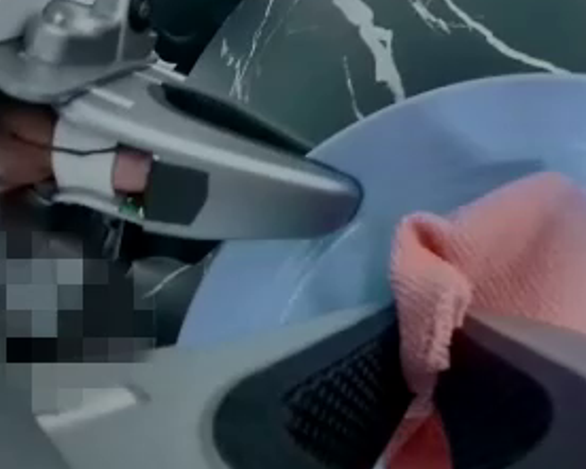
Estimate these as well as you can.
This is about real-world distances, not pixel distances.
Operator: dist the spot at pixel (376, 240) to the spot at pixel (340, 346)? Round it. Tell me briefly.
Robot: About 6 cm apart.
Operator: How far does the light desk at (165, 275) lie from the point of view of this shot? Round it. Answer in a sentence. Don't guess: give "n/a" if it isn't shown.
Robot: n/a
Operator: Quick one: depth of the cloth at (550, 264)? Round it. Answer in a sentence. Don't guess: give "n/a" if it isn't shown.
Robot: It's about 9 cm away.
Operator: Which object has the greater depth, the spot at pixel (173, 35) or the spot at pixel (410, 90)? Tell me briefly.
Robot: The spot at pixel (173, 35), by depth.
